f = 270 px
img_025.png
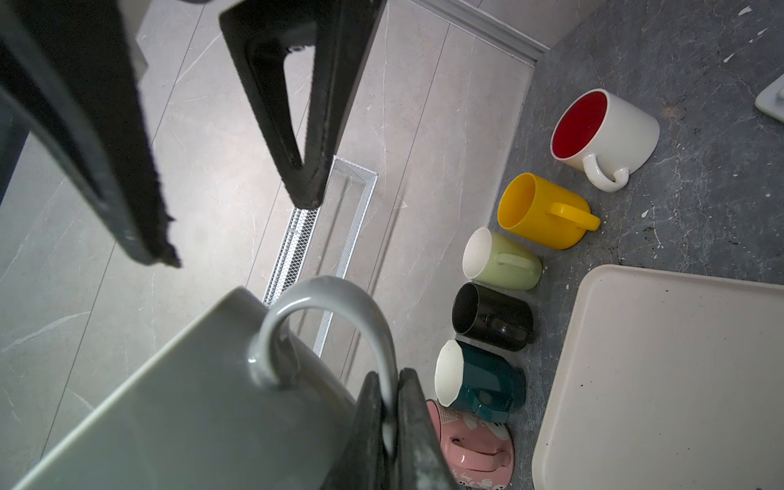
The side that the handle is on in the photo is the right.
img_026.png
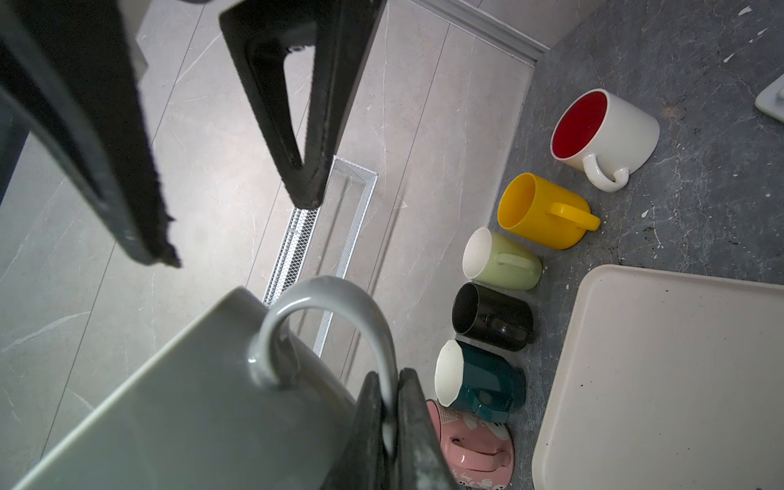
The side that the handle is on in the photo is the right.
